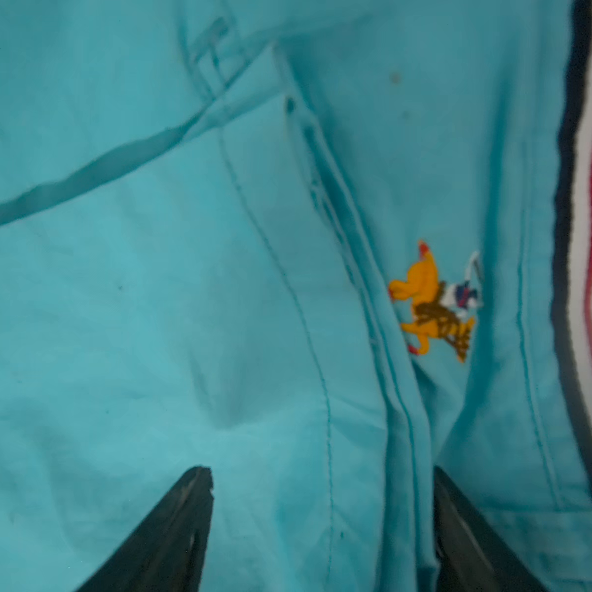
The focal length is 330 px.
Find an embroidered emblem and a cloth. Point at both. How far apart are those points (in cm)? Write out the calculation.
Embroidered emblem: pixel (446, 303), depth ≈ 7.5 cm
Cloth: pixel (235, 305), depth ≈ 9.1 cm
Difference in the image plane ≈ 5.2 cm
Depth difference = 9.1 − 7.5 = 1.6 cm
Total distance = √(difference in the image plane² + depth difference²) = √(5.2² + 1.6²) = 5.4 cm
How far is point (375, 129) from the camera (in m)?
0.072
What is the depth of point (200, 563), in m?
0.087
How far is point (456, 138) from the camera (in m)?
0.069
